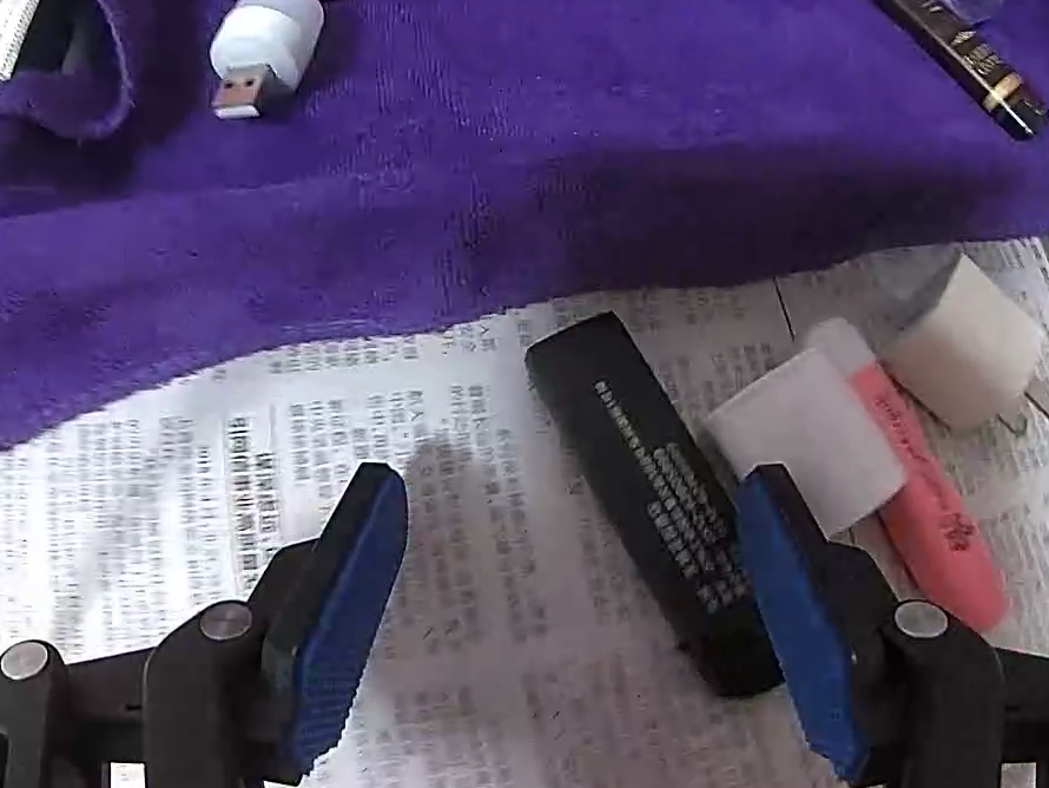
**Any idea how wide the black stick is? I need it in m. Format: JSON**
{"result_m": 0.021}

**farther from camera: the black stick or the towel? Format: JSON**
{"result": "towel"}

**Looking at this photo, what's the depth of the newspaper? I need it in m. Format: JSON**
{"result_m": 0.132}

